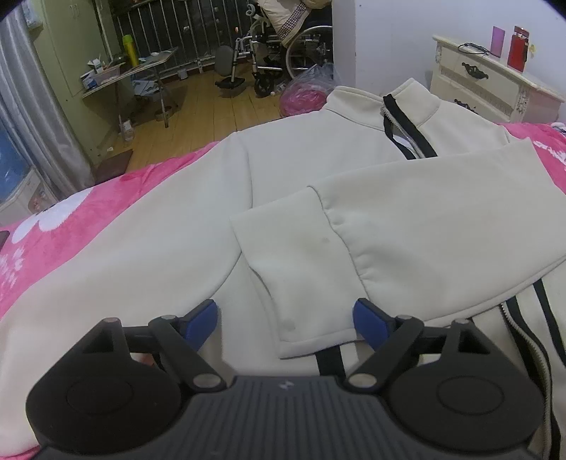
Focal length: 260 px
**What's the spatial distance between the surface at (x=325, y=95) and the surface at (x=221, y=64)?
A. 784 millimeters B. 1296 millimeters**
A

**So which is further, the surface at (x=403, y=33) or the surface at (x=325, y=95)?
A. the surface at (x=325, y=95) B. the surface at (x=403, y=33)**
A

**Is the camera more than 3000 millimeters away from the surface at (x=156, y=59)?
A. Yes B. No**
B

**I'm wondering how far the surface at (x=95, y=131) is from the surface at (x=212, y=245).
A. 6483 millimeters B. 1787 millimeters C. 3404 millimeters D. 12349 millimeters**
B

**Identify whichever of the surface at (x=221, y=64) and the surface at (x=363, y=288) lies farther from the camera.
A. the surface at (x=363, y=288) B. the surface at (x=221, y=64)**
B

